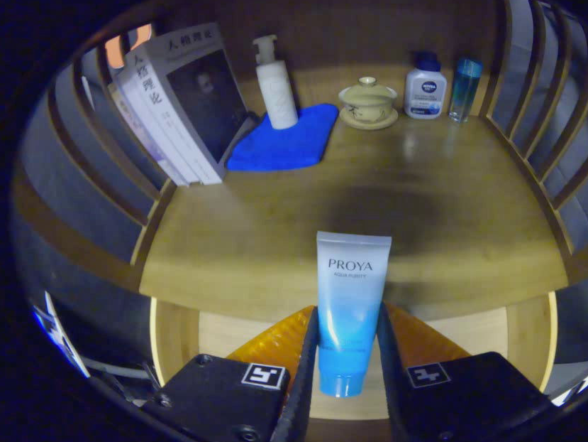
range to the small white bottle at (425, 89) ... 9 in
estimated depth of the open drawer at (232, 331) ... 12 in
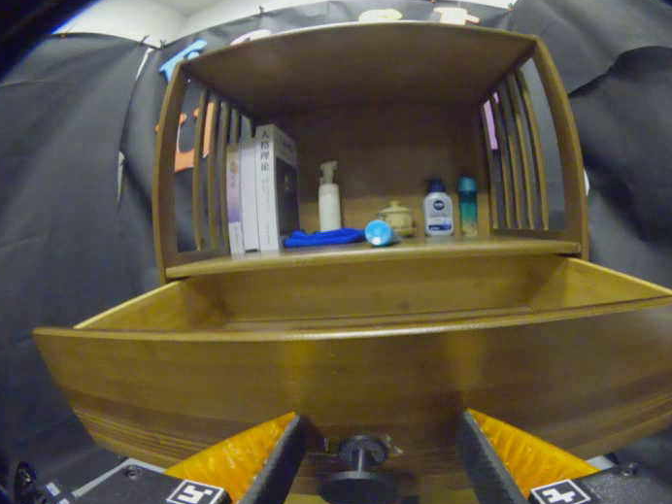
range to the drawer at (379, 368) ... 5 in
estimated depth of pixel (406, 74) ... 19 in
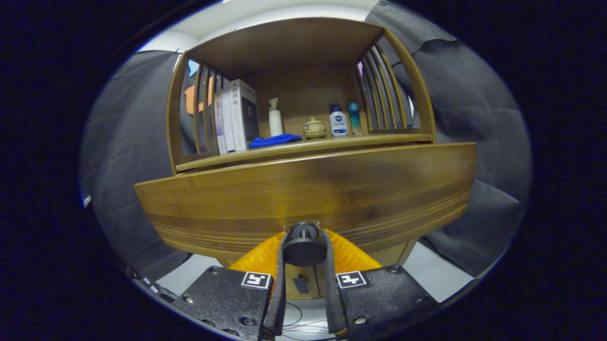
range to the white spray bottle at (275, 118) ... 20 in
estimated depth of the small pot at (313, 128) ... 19 in
